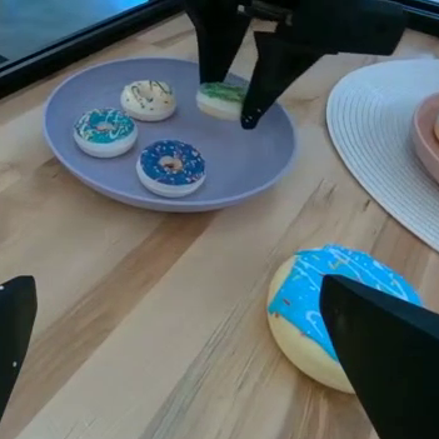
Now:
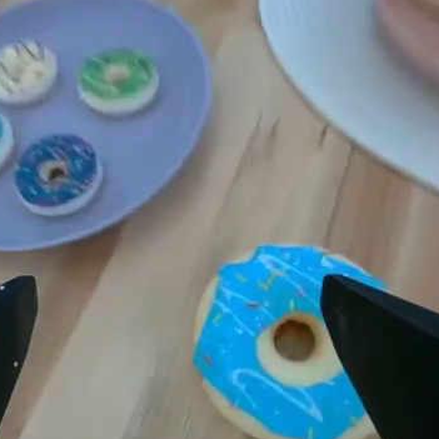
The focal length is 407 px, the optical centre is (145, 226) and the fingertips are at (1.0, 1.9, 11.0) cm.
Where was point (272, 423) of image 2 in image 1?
[332, 350]
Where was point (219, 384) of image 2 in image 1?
[294, 319]
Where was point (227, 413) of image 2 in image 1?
[295, 343]
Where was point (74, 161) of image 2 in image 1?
[190, 160]
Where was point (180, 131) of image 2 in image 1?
[270, 166]
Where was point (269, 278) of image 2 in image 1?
[336, 262]
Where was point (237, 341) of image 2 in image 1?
[310, 293]
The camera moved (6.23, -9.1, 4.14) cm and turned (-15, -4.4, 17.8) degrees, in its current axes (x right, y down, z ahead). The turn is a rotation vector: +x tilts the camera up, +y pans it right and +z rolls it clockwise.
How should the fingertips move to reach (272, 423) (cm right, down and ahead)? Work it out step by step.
In image 1: (332, 350)
Lens distortion: small
Corrected for the turn = (332, 350) rotated by (15, 4.4, -17.8) degrees = (379, 176)
Parallax in y = 176 - 423 = -247 px
Pixels from centre = 176 - 226 = -50 px
Depth = (focal length × move down - pixels from centre × move ahead) / parallax = (407 × (-9.1) - (-50) × 4.14) / (-247) = (-3703.7 - (-207)) / (-247) = -3496.7 / (-247) = 14.2 cm
Right of the camera = (x - centre x) × depth / focal length = (272 - 145) × 14.2 / 407 = 4.4 cm
Down from the camera = (y - centre y) × depth / focal length = (423 - 226) × 14.2 / 407 = 6.9 cm
From the fingertips = (right, down, depth) - fingertips = (4.4, 6.9, 14.2) - (1.0, 1.9, 11.0) = (3.4, 5.0, 3.2) cm
Between the fingers? no
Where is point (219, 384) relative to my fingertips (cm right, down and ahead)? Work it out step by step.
In image 1: (294, 319)
Lens distortion: small
Corrected for the turn = (294, 319) rotated by (15, 4.4, -17.8) degrees = (334, 158)
Parallax in y = 158 - 384 = -226 px
Pixels from centre = 158 - 226 = -68 px
Depth = (focal length × move down - pixels from centre × move ahead) / parallax = (407 × (-9.1) - (-68) × 4.14) / (-226) = (-3703.7 - (-281.52)) / (-226) = -3422.18 / (-226) = 15.1 cm
Right of the camera = (x - centre x) × depth / focal length = (219 - 145) × 15.1 / 407 = 2.7 cm
Down from the camera = (y - centre y) × depth / focal length = (384 - 226) × 15.1 / 407 = 5.9 cm
From the fingertips = (right, down, depth) - fingertips = (2.7, 5.9, 15.1) - (1.0, 1.9, 11.0) = (1.7, 4.0, 4.1) cm
Between the fingers? no
